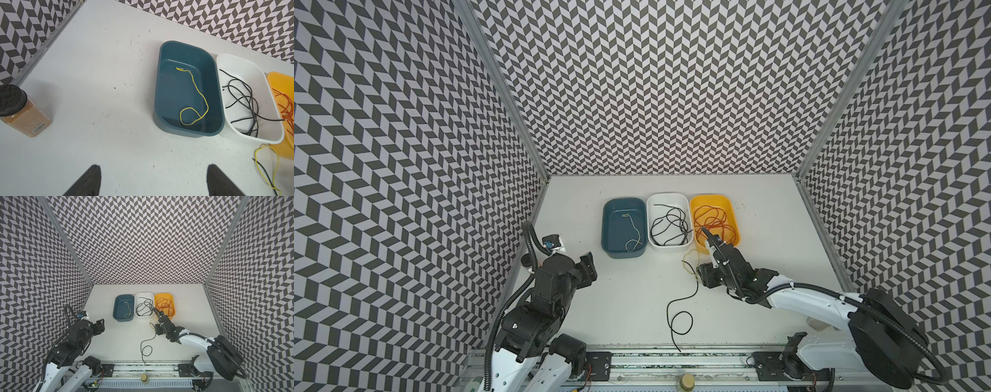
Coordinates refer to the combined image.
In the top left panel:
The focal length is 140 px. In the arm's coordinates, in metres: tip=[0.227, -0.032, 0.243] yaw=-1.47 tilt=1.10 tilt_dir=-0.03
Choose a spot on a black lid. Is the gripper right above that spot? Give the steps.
Black lid: at (6, 99)
Spot straight below the gripper: (117, 189)
Gap right in the image ~ -0.181 m
Gap up in the image ~ 0.099 m
Image right, in the arm's axes = (cos(yaw), sin(yaw)) = (cos(-1.47), sin(-1.47)) = (0.101, -0.995)
Image up, in the arm's axes = (-sin(yaw), cos(yaw)) = (0.995, 0.101)
Move = gap right * image right + gap up * image up = -0.181 * (0.101, -0.995) + 0.099 * (0.995, 0.101) = (0.080, 0.190) m
Target = tip + move = (0.227, -0.032) + (0.080, 0.190) = (0.307, 0.158) m
Length of the move = sqrt(0.080**2 + 0.190**2) = 0.206 m
Lined up (within 0.02 m)? 0.206 >= 0.02, so no
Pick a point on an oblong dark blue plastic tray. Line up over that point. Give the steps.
Oblong dark blue plastic tray: at (167, 87)
Spot straight below the gripper: (117, 189)
Gap right in the image ~ 0.116 m
Gap up in the image ~ 0.232 m
Image right, in the arm's axes = (cos(yaw), sin(yaw)) = (cos(-1.47), sin(-1.47)) = (0.101, -0.995)
Image up, in the arm's axes = (-sin(yaw), cos(yaw)) = (0.995, 0.101)
Move = gap right * image right + gap up * image up = 0.116 * (0.101, -0.995) + 0.232 * (0.995, 0.101) = (0.243, -0.092) m
Target = tip + move = (0.227, -0.032) + (0.243, -0.092) = (0.470, -0.124) m
Length of the move = sqrt(0.243**2 + (-0.092)**2) = 0.260 m
Lined up already (within 0.02 m)? 0.260 >= 0.02, so no
